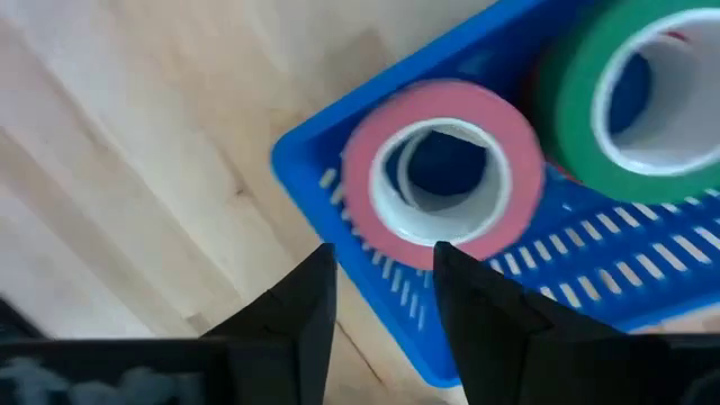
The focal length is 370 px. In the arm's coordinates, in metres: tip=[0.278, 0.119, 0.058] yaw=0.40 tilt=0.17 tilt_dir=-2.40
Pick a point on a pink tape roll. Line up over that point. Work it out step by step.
Pink tape roll: pixel (478, 219)
Spot straight below the gripper: (397, 231)
Gap right in the image ≈ 0.028 m
Gap up in the image ≈ 0.002 m
Image right, in the arm's axes = (cos(yaw), sin(yaw)) = (cos(0.40), sin(0.40)) = (0.921, 0.389)
Image up, in the arm's axes = (-sin(yaw), cos(yaw)) = (-0.389, 0.921)
Move = gap right * image right + gap up * image up = 0.028 * (0.921, 0.389) + 0.002 * (-0.389, 0.921) = (0.025, 0.013) m
Target = tip + move = (0.278, 0.119) + (0.025, 0.013) = (0.303, 0.132) m
Distance to move = sqrt(0.025^2 + 0.013^2) = 0.028 m
Lined up already (within 0.02 m)? 0.028 >= 0.02, so no
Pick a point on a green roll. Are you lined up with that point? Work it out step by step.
Green roll: pixel (648, 164)
Spot straight below the gripper: (397, 231)
Gap right in the image ≈ 0.074 m
Gap up in the image ≈ 0.026 m
Image right, in the arm's axes = (cos(yaw), sin(yaw)) = (cos(0.40), sin(0.40)) = (0.921, 0.389)
Image up, in the arm's axes = (-sin(yaw), cos(yaw)) = (-0.389, 0.921)
Move = gap right * image right + gap up * image up = 0.074 * (0.921, 0.389) + 0.026 * (-0.389, 0.921) = (0.058, 0.053) m
Target = tip + move = (0.278, 0.119) + (0.058, 0.053) = (0.336, 0.172) m
Distance to move = sqrt(0.058^2 + 0.053^2) = 0.079 m
Lined up (within 0.02 m)? 0.079 >= 0.02, so no
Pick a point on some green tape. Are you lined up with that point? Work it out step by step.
Green tape: pixel (574, 65)
Spot straight below the gripper: (397, 231)
Gap right in the image ≈ 0.046 m
Gap up in the image ≈ 0.054 m
Image right, in the arm's axes = (cos(yaw), sin(yaw)) = (cos(0.40), sin(0.40)) = (0.921, 0.389)
Image up, in the arm's axes = (-sin(yaw), cos(yaw)) = (-0.389, 0.921)
Move = gap right * image right + gap up * image up = 0.046 * (0.921, 0.389) + 0.054 * (-0.389, 0.921) = (0.021, 0.068) m
Target = tip + move = (0.278, 0.119) + (0.021, 0.068) = (0.299, 0.187) m
Distance to move = sqrt(0.021^2 + 0.068^2) = 0.071 m
Lined up (within 0.02 m)? 0.071 >= 0.02, so no
